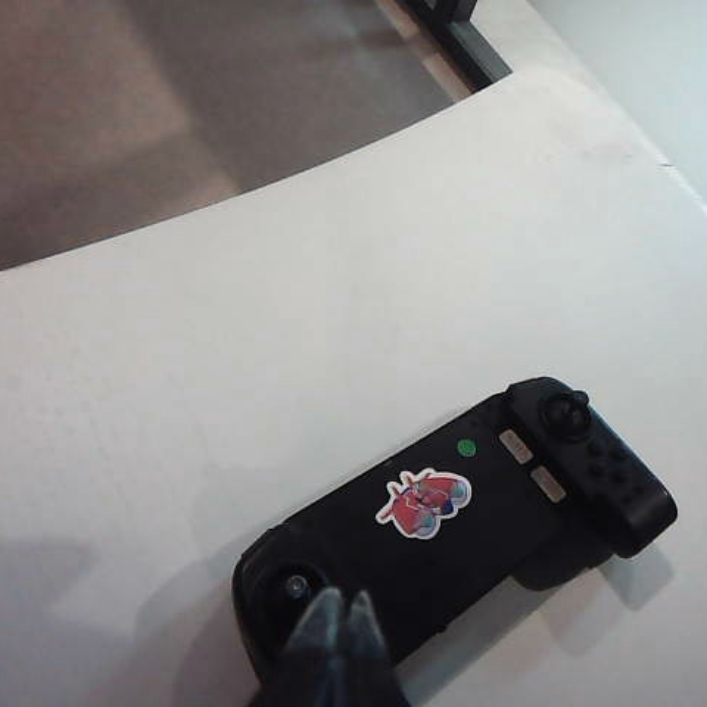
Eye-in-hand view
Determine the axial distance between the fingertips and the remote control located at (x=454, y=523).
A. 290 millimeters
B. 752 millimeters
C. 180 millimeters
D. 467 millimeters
C
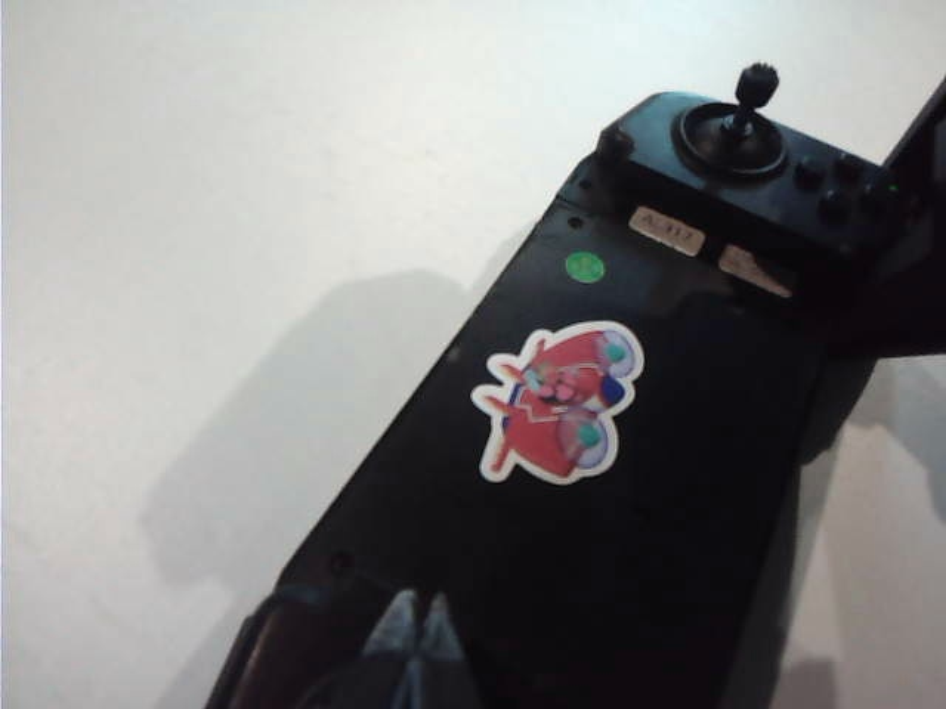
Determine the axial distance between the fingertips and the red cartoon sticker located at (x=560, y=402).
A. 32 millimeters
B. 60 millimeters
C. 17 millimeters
B
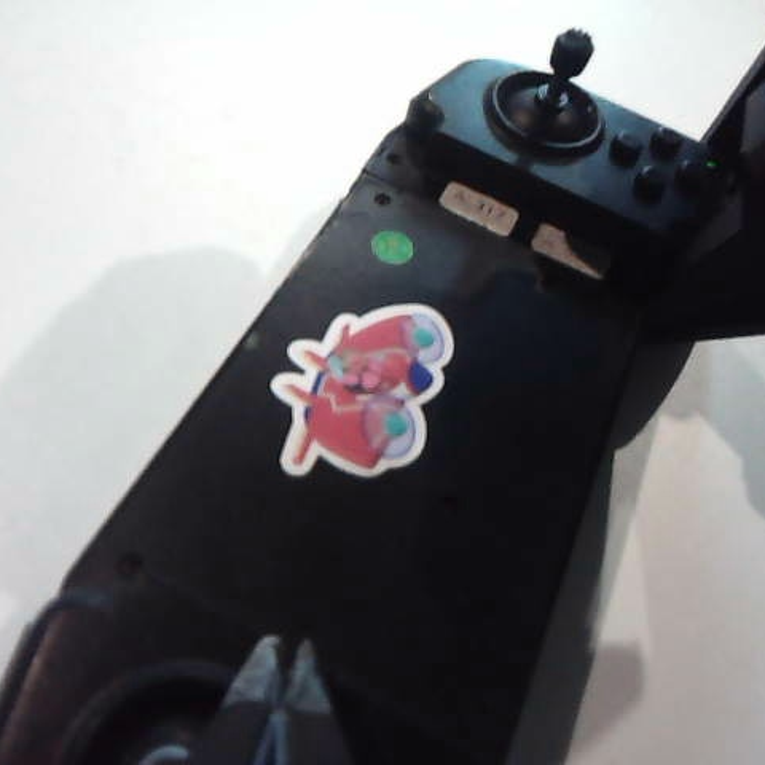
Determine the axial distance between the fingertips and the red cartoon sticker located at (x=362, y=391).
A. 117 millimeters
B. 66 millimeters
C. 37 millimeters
B
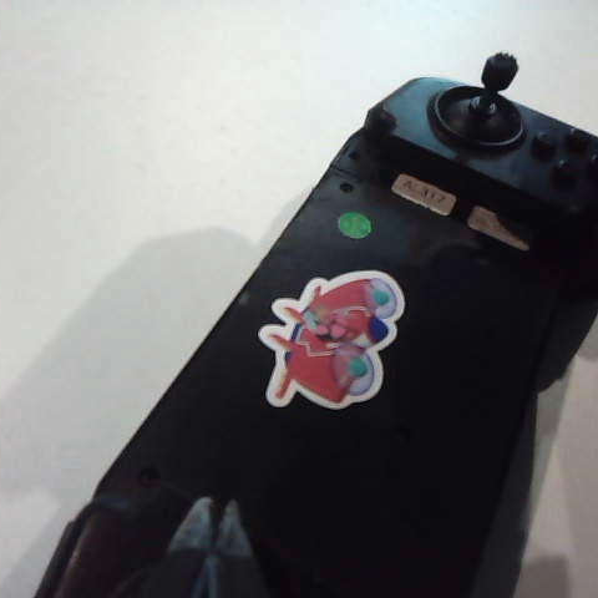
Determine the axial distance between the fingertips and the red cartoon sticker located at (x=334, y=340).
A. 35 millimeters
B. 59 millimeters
B
